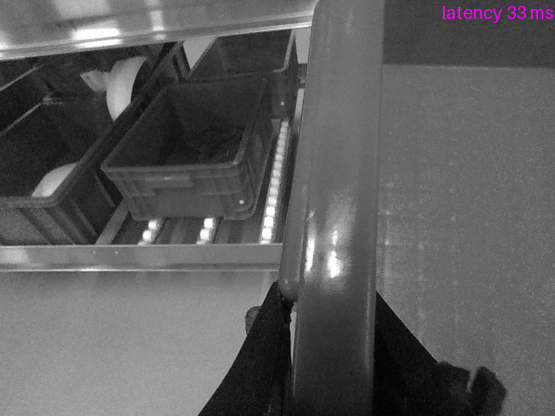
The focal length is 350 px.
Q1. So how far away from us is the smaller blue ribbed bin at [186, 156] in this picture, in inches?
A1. 41.8 inches

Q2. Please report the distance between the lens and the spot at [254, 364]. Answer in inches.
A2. 2.6 inches

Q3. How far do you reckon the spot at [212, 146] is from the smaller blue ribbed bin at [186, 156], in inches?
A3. 3.5 inches

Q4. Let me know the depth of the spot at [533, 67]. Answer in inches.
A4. 10.1 inches

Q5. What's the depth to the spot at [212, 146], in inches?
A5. 41.1 inches

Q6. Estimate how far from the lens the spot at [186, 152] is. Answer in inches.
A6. 42.1 inches

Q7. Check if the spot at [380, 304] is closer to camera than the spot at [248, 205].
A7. yes

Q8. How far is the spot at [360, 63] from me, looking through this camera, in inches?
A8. 3.3 inches

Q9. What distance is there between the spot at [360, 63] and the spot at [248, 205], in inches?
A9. 30.1 inches

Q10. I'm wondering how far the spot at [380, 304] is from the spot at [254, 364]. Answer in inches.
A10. 1.2 inches

